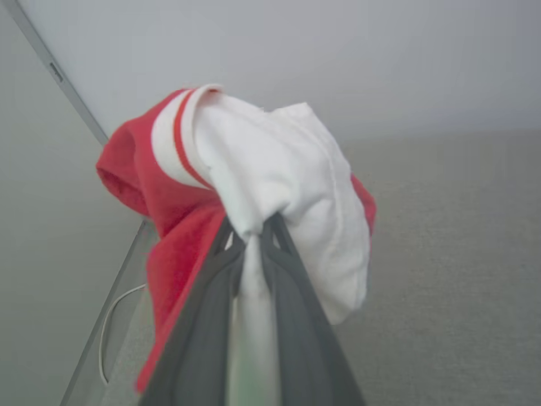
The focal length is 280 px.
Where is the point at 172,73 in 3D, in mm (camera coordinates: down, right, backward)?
(-263, -198, -538)

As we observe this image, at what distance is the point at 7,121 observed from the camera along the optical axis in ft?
1.417

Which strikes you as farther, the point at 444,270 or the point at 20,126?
the point at 20,126

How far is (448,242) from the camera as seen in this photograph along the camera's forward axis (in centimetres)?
27.0

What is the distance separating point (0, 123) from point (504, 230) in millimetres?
716

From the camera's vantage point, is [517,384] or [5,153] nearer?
[517,384]

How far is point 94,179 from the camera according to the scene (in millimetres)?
618

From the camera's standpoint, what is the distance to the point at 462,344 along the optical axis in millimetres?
213

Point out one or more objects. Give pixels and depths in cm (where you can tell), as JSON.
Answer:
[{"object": "grey strip", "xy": [56, 74], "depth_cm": 51.1}, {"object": "white cloth", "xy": [275, 180]}]

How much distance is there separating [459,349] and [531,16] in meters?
0.480

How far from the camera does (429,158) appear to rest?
0.359 meters

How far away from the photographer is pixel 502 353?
20.4 cm

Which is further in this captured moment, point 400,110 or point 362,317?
point 400,110

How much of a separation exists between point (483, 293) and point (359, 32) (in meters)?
0.407

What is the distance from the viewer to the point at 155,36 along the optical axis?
48.9 cm

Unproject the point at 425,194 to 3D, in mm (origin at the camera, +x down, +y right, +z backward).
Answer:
(-10, 177, -317)

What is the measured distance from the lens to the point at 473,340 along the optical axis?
21.3 cm

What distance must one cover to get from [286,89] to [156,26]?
262 mm
